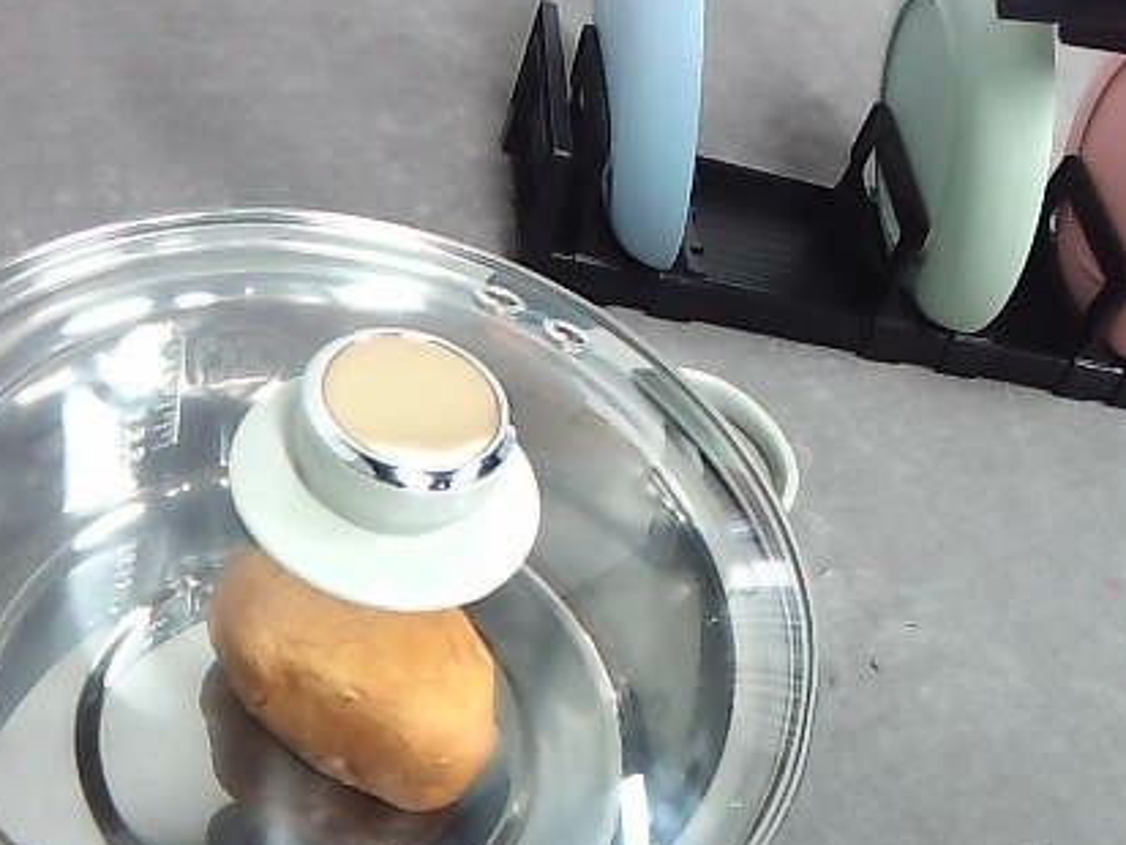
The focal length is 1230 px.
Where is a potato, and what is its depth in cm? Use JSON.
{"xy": [380, 696], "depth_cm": 33.7}
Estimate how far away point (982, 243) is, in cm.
59.3
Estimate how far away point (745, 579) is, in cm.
36.3
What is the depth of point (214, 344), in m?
0.370
